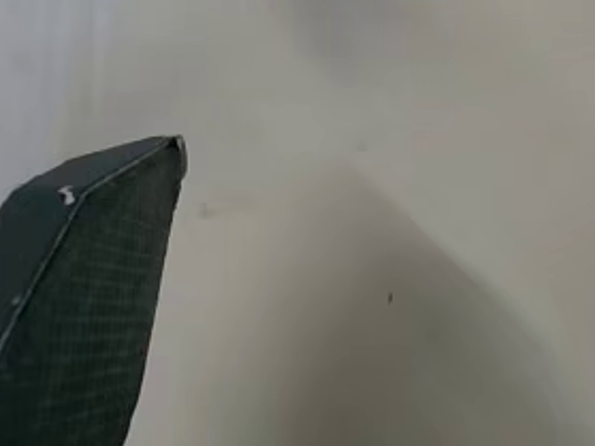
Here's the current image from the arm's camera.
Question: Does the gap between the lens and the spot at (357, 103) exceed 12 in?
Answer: no

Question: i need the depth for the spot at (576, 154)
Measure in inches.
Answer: 5.9

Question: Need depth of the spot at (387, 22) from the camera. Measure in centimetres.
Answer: 18.1

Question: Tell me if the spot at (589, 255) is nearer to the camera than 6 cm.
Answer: no

